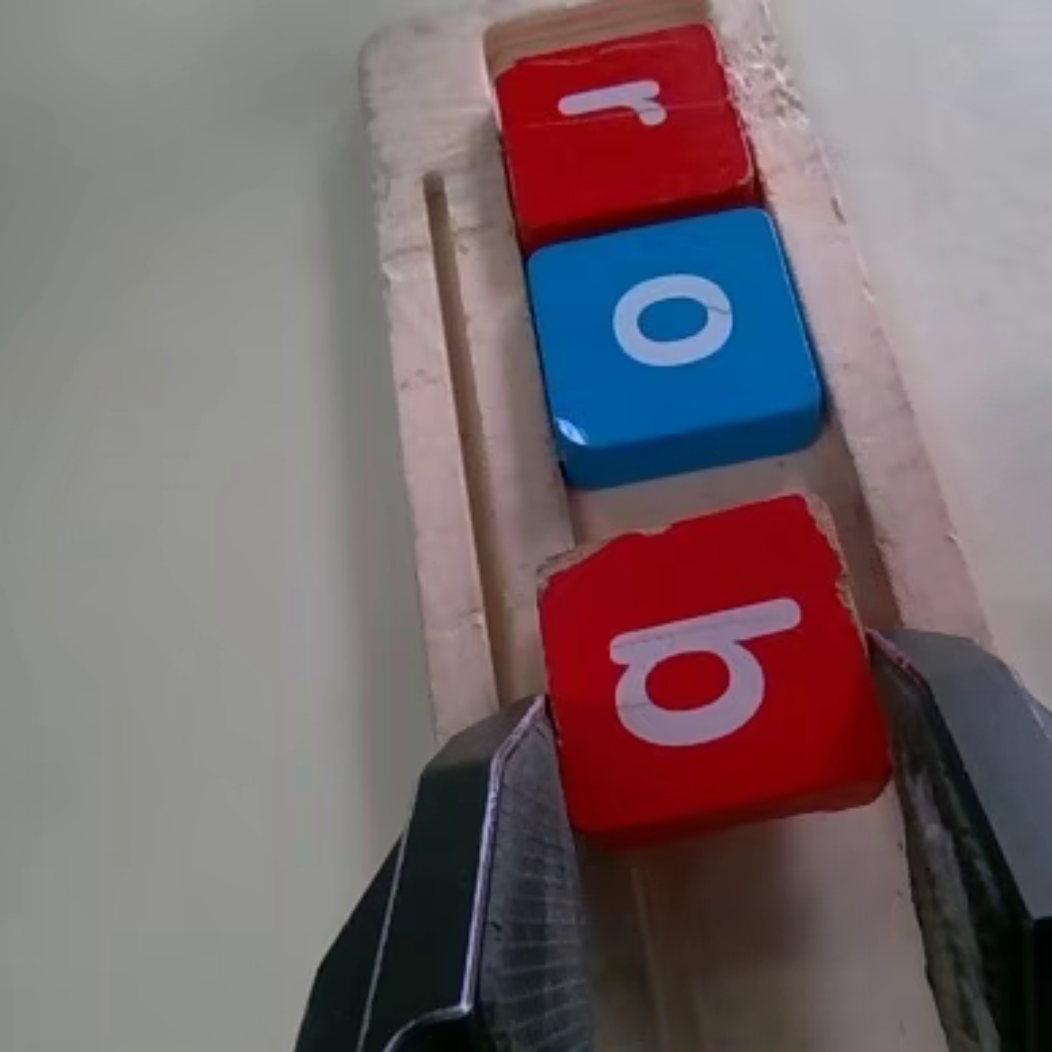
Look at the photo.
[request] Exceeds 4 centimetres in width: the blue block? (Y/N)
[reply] N
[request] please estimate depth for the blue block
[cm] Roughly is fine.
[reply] 12
